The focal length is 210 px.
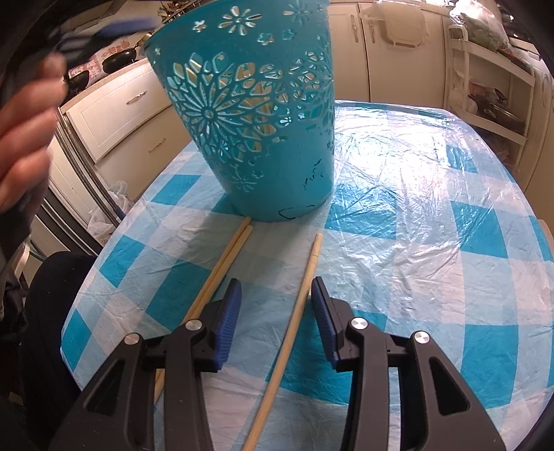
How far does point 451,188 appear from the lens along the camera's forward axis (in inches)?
5.94

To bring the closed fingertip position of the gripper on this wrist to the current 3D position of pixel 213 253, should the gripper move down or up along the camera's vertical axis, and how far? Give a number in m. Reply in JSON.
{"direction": "up", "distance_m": 0.020}

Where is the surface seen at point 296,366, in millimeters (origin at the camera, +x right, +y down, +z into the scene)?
(11, 73, 99)

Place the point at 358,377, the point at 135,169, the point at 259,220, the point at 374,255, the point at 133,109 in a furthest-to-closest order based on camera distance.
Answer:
the point at 135,169
the point at 133,109
the point at 259,220
the point at 374,255
the point at 358,377

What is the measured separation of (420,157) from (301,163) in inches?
6.25

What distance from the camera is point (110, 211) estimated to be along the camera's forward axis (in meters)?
0.489

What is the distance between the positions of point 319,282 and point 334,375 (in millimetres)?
53

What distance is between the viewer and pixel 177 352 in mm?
61

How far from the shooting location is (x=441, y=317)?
0.092 meters

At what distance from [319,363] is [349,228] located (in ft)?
0.318

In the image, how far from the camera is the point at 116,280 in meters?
0.169

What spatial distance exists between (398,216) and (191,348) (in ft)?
0.531

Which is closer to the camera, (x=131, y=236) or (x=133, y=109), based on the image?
(x=131, y=236)

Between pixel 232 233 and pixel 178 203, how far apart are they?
98 mm

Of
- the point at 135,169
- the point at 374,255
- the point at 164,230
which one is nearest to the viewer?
the point at 374,255

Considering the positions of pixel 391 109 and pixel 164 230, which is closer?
pixel 164 230

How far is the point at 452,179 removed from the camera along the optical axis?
0.157m

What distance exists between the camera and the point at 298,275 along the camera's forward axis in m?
0.138

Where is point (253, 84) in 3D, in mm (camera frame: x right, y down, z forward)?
(-11, -73, 86)

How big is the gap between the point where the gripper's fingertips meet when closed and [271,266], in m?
0.022

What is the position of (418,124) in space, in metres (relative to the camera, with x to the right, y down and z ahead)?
(0.207, -0.158, 0.232)

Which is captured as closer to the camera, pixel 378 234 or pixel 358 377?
pixel 358 377

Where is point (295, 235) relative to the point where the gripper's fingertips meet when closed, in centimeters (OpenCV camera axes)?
(1.3, -3.4, 3.1)

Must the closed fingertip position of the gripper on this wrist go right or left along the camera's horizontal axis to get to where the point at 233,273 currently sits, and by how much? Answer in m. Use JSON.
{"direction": "left", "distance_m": 0.032}

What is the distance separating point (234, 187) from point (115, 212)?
576mm

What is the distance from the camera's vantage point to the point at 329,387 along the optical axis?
87 mm

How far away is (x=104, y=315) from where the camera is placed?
0.465ft
